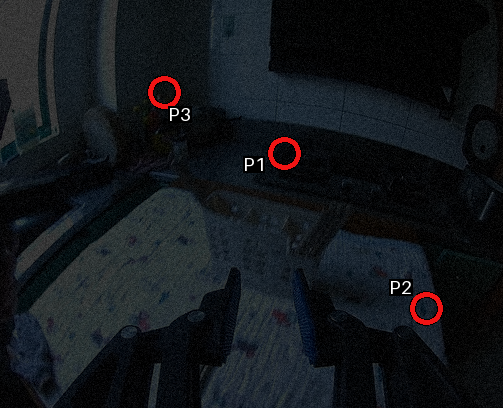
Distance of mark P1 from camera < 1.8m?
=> yes
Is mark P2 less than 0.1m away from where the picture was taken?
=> no
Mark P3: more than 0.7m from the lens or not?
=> yes
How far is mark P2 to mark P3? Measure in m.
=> approximately 1.42m
